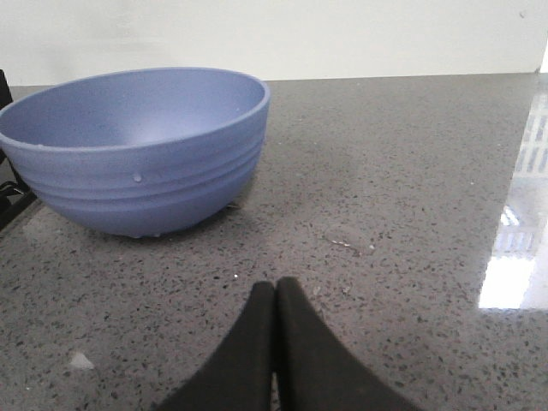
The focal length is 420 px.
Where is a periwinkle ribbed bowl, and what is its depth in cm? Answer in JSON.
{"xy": [138, 151], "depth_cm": 17.9}
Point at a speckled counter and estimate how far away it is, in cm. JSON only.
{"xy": [393, 171], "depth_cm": 31.2}
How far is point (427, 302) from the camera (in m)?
0.196
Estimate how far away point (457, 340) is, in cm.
17.7
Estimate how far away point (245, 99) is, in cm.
28.3
